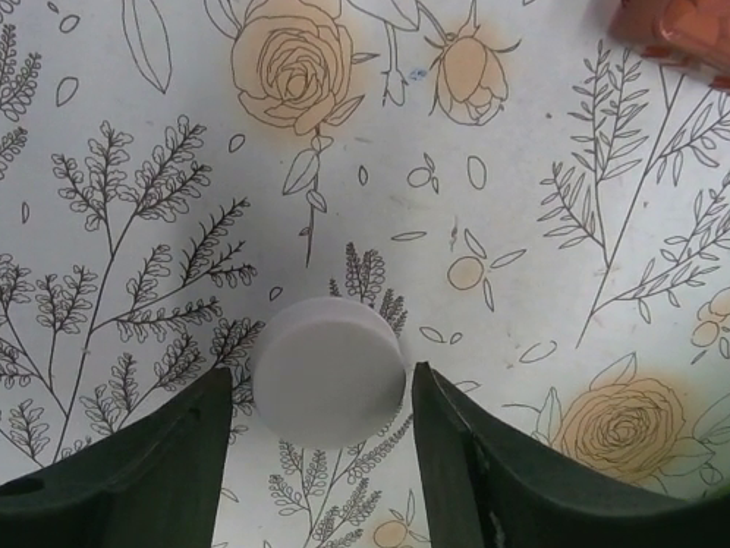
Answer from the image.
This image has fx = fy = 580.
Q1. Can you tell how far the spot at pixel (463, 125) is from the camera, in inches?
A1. 5.3

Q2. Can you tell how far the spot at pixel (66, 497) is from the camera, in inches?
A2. 2.5

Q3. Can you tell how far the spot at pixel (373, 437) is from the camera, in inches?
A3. 6.4

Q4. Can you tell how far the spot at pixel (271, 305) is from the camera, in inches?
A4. 5.7

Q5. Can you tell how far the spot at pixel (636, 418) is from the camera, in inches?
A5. 6.9

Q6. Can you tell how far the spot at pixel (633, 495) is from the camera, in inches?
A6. 2.7

